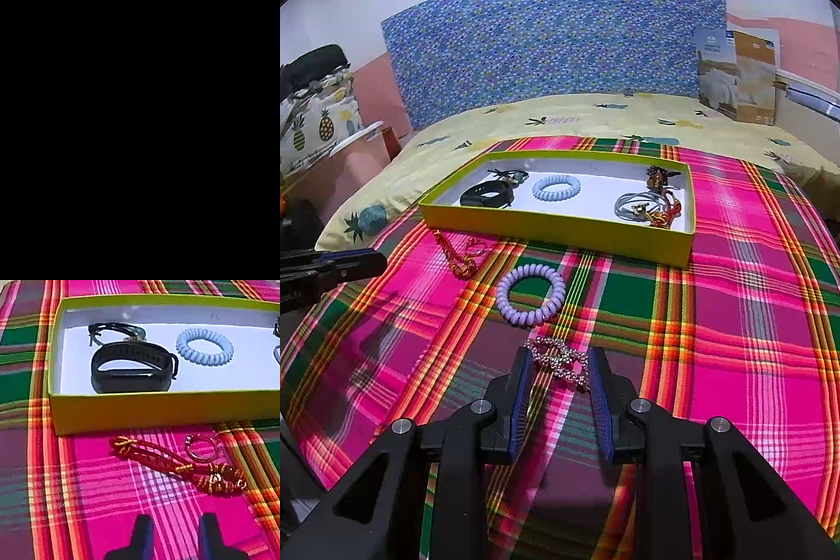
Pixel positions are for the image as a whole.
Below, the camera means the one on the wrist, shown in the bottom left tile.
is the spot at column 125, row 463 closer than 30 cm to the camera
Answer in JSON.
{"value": true}
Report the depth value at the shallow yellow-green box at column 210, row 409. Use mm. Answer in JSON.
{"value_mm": 209}
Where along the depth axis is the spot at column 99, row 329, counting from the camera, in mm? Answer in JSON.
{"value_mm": 303}
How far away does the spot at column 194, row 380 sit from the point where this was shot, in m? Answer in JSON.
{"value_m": 0.254}
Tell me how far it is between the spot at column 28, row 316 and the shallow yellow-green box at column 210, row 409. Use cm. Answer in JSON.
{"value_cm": 22.9}
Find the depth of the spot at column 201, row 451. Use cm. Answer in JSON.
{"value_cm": 20.6}
